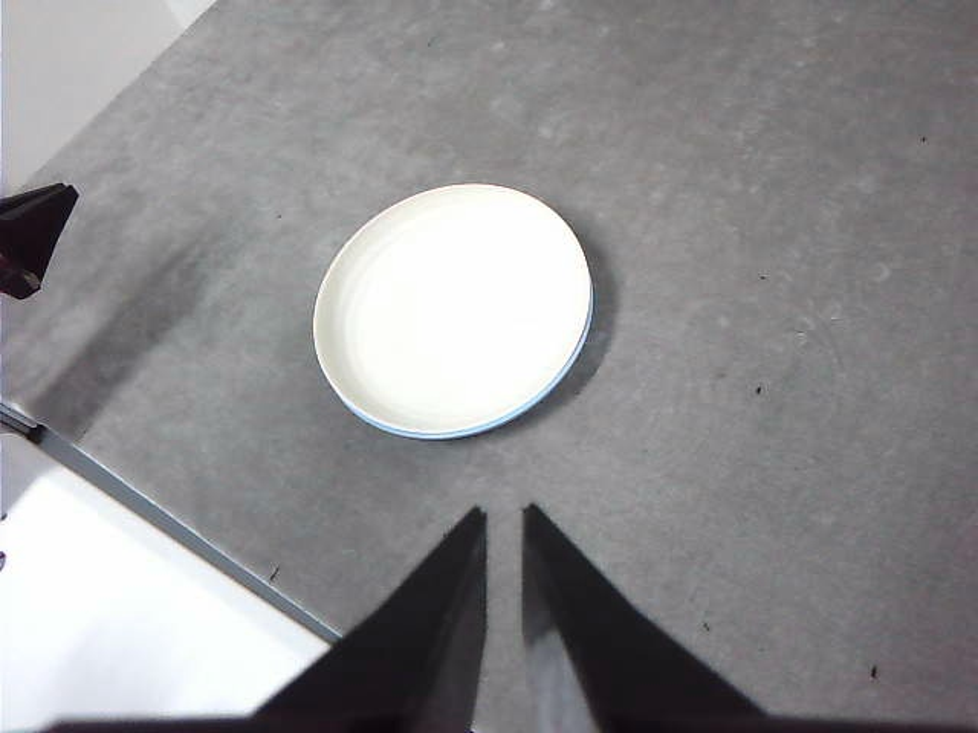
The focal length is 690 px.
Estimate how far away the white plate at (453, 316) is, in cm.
47.9
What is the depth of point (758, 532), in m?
0.390
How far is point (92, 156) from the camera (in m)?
0.731
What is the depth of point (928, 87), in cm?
52.5
